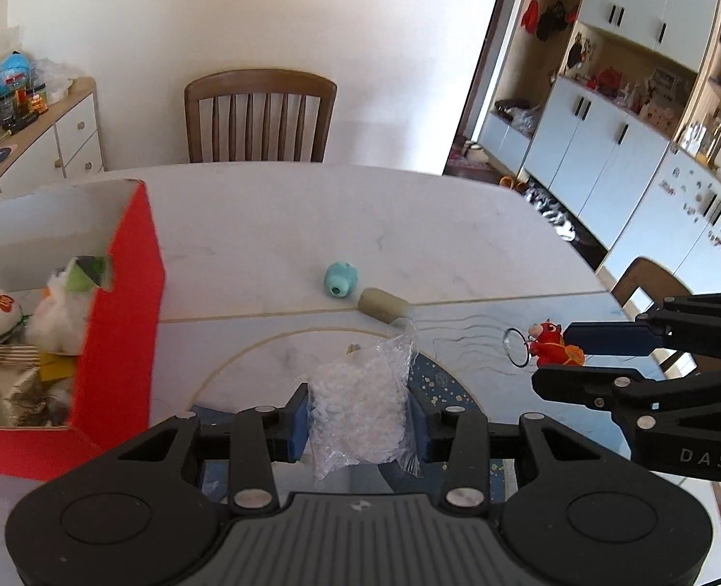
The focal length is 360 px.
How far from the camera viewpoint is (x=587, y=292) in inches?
17.54

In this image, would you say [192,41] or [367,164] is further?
[367,164]

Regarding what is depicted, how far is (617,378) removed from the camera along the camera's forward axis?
11.9 centimetres

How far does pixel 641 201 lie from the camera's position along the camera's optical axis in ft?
5.024

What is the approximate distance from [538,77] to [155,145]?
116.57 inches

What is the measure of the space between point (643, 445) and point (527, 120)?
287.9 centimetres

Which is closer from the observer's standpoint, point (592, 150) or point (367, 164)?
point (367, 164)

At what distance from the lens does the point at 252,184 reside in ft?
1.538

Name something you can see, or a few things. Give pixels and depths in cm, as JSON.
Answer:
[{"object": "white marble-patterned table", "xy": [277, 235], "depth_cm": 39.9}, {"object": "pale blue rounded plastic toy", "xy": [340, 279], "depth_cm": 33.7}, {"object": "olive-grey capsule-shaped case", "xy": [385, 306], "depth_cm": 32.7}, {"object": "brown slatted wooden chair", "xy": [260, 117], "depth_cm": 101.5}]

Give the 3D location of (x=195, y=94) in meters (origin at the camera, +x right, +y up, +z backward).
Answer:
(-0.468, 0.571, -0.843)

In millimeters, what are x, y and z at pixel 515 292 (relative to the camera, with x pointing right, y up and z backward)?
(186, 2, -408)

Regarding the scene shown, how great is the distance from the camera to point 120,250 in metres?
0.200

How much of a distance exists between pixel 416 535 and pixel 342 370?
99mm

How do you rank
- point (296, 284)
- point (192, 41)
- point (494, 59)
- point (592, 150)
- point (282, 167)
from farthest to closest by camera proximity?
1. point (494, 59)
2. point (592, 150)
3. point (192, 41)
4. point (282, 167)
5. point (296, 284)

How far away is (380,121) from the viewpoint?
120.0 centimetres

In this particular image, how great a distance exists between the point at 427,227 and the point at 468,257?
7.0 centimetres

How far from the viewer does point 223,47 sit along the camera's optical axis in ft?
2.802

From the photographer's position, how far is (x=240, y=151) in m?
1.070
